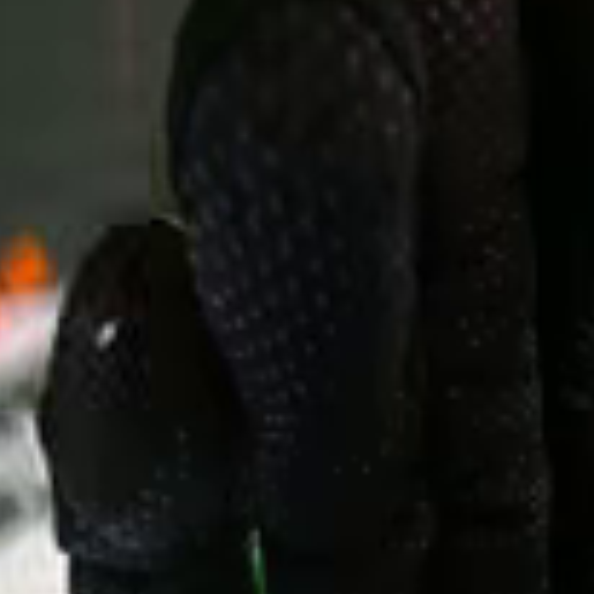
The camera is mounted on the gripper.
the point at (77, 14) depth = 21.0 cm
farther object (the point at (37, 533) | the point at (72, 89)) = the point at (37, 533)
lens-to-point at (95, 129) distance = 24.0 cm
